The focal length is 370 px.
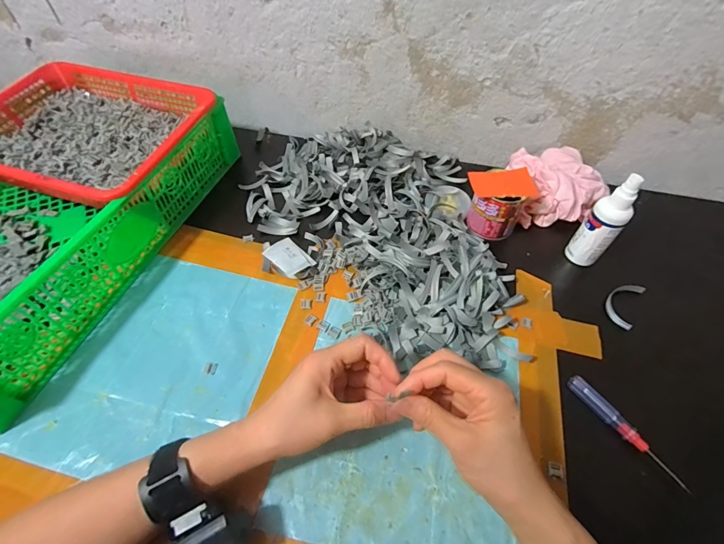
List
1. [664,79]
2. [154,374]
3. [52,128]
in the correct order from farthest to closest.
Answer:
[52,128]
[664,79]
[154,374]

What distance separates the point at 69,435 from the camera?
1.145 feet

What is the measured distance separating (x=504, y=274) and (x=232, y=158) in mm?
459

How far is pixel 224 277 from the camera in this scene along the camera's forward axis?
46.4cm

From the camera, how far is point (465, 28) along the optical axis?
47.2 centimetres

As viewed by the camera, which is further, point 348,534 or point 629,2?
point 629,2

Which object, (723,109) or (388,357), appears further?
(723,109)

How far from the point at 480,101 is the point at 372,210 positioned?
0.23 meters

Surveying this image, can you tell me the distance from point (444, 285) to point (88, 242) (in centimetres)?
39.6

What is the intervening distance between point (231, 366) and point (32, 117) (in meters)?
0.50

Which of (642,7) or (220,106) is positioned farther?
(220,106)

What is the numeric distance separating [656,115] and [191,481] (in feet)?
2.22

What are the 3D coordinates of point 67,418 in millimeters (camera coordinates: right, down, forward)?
(-287, 143, 359)

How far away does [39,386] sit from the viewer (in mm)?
375

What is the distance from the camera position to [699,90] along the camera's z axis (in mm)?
462

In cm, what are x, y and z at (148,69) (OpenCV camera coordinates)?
(-36.6, -34.7, 63.1)

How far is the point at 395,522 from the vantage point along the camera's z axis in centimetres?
31.5

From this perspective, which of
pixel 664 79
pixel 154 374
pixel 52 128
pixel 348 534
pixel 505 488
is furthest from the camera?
pixel 52 128

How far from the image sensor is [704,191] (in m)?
0.56

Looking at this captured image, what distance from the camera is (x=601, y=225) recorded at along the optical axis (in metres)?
0.43

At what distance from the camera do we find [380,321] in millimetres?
424

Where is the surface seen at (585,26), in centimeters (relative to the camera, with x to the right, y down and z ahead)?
(26.7, -29.4, 44.1)

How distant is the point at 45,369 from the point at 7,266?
0.515ft
